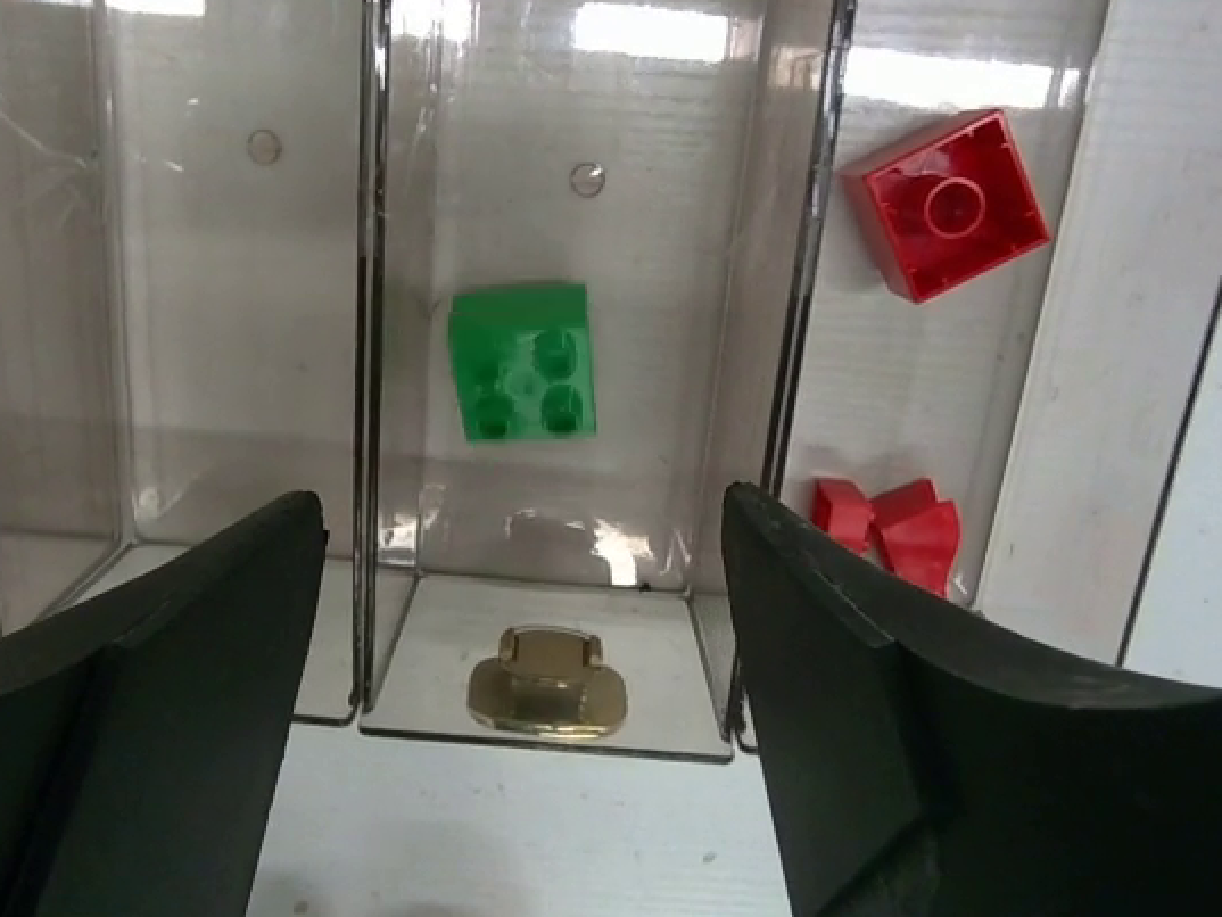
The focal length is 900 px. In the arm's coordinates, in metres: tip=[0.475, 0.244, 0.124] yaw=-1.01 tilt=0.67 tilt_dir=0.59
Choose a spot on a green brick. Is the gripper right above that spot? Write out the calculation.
Green brick: at (519, 349)
Spot straight below the gripper: (536, 422)
Offset right in the picture ≈ -0.003 m
Offset up in the picture ≈ 0.017 m
Picture right, in the arm's axes = (cos(yaw), sin(yaw)) = (cos(-1.01), sin(-1.01)) = (0.532, -0.847)
Picture up, in the arm's axes = (-sin(yaw), cos(yaw)) = (0.847, 0.532)
Move = offset right * picture right + offset up * picture up = -0.003 * (0.532, -0.847) + 0.017 * (0.847, 0.532) = (0.013, 0.012) m
New position = tip + move = (0.475, 0.244) + (0.013, 0.012) = (0.488, 0.256) m
Distance to move = sqrt(0.013^2 + 0.012^2) = 0.018 m
Lined up (within 0.02 m)? 0.018 < 0.02, so yes
